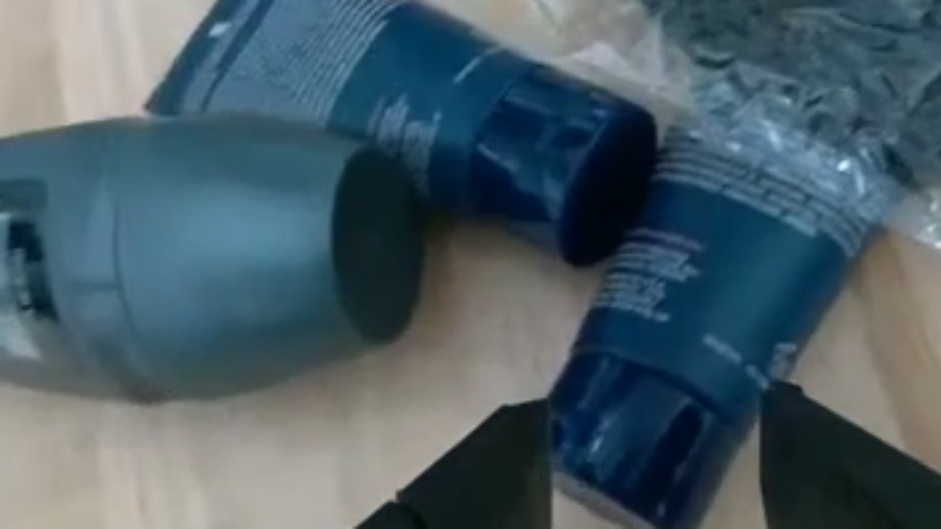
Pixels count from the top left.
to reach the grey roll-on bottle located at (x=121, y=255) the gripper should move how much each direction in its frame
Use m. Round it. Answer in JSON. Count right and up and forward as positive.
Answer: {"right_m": -0.07, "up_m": 0.02, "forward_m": 0.02}
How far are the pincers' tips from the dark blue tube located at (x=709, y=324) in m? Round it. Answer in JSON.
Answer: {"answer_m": 0.02}
